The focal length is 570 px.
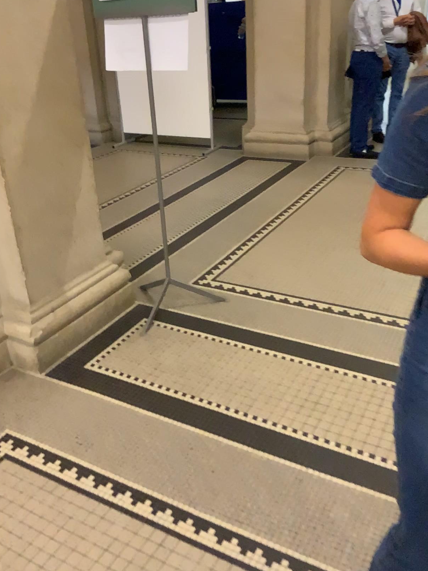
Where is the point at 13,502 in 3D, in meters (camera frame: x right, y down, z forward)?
(-0.66, 0.71, 1.87)

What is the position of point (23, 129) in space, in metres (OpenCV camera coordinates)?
(-0.78, -0.64, 2.29)

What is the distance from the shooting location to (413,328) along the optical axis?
101cm

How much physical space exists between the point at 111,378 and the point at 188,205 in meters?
2.25

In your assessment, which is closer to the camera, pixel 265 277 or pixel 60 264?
pixel 60 264

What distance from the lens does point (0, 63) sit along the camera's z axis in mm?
2134

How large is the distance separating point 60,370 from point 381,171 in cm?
198

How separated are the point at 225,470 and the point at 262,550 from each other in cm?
34

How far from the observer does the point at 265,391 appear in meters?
2.36

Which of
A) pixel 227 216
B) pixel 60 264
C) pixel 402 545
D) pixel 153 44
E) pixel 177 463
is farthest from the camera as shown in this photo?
pixel 227 216

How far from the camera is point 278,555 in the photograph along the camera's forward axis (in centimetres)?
165

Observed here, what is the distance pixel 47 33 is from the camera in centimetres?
231

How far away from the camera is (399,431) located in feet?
3.38

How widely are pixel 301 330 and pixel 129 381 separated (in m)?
0.87

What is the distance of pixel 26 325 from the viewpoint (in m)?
2.50

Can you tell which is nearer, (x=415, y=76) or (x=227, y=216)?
(x=415, y=76)

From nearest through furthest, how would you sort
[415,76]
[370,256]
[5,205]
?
[415,76] → [370,256] → [5,205]

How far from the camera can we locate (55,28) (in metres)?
2.34

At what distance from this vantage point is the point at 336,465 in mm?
1955

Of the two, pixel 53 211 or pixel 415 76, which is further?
pixel 53 211

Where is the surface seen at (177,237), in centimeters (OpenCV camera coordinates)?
(-25, -33, 390)

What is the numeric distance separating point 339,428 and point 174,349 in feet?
2.91

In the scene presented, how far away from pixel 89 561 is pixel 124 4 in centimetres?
213
